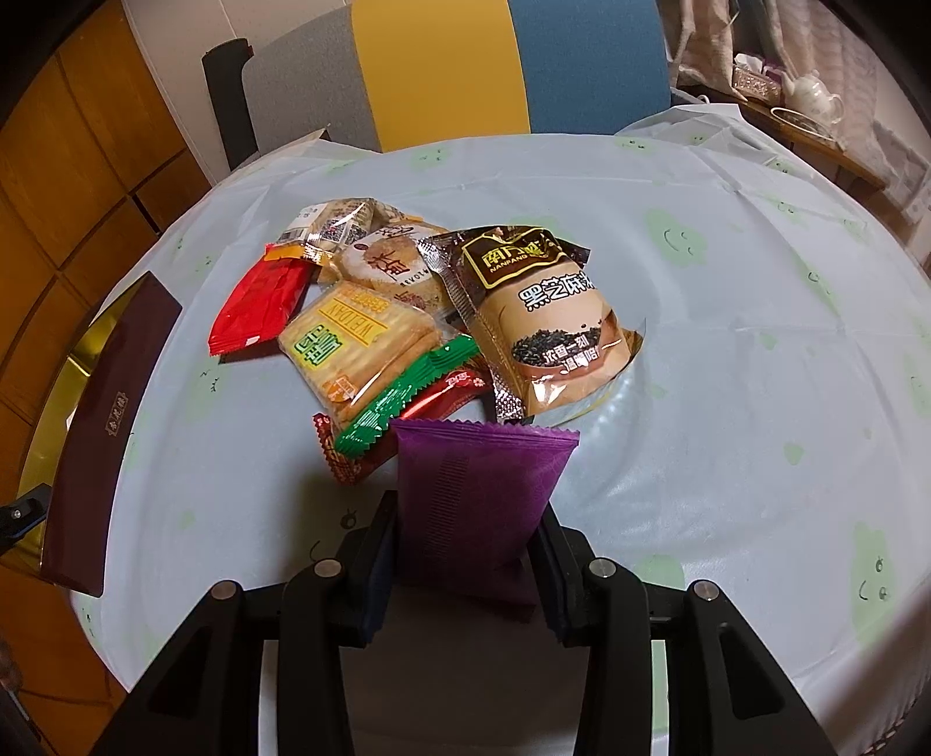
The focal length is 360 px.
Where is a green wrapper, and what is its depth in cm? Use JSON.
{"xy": [408, 396], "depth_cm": 12.1}
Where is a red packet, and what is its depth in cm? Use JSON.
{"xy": [259, 309], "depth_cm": 17.7}
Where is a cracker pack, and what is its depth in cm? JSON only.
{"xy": [355, 349], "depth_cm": 12.9}
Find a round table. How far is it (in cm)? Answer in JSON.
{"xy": [757, 378], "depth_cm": 12.8}
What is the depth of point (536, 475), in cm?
8.8
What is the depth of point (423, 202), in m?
0.25
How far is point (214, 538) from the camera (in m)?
0.13
